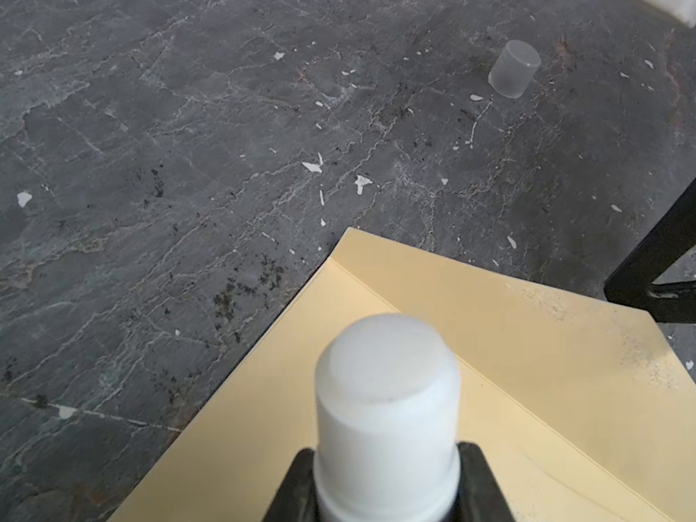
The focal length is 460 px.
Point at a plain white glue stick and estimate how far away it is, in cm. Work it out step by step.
Pixel: (387, 369)
Edges: (315, 482), (457, 484)
Size in the image = √((457 − 315)² + (484 − 482)²) = 142 px
Actual size ≈ 2.3 cm
Distance from the camera = focal length × actual size / size in the image = 460 × 2.3 / 142 = 7.5 cm
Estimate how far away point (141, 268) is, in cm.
17.0
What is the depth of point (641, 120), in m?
0.342
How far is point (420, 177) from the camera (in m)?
0.239
